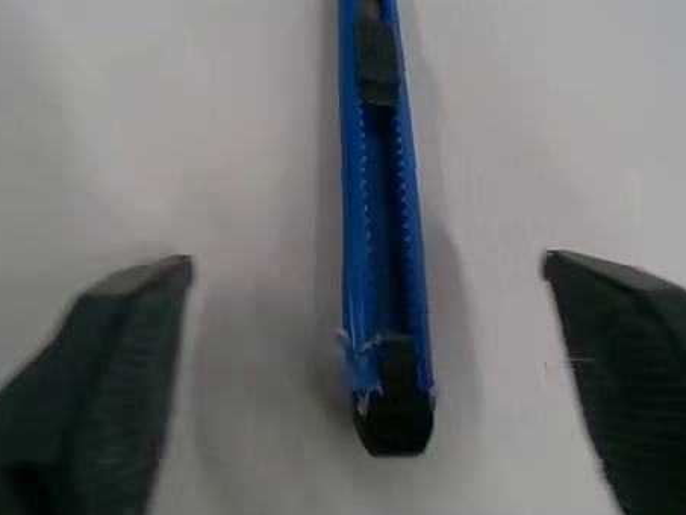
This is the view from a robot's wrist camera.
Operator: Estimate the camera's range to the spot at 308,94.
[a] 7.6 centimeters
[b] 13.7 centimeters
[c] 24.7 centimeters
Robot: b
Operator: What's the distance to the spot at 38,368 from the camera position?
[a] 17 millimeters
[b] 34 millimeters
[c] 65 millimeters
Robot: c
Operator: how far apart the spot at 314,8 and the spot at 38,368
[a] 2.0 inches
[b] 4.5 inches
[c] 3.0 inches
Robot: b
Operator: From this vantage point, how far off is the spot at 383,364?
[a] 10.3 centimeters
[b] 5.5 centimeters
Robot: a
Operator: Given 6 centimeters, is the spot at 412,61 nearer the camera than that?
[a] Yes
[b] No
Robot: b
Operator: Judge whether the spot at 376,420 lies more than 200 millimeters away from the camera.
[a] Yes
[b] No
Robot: b
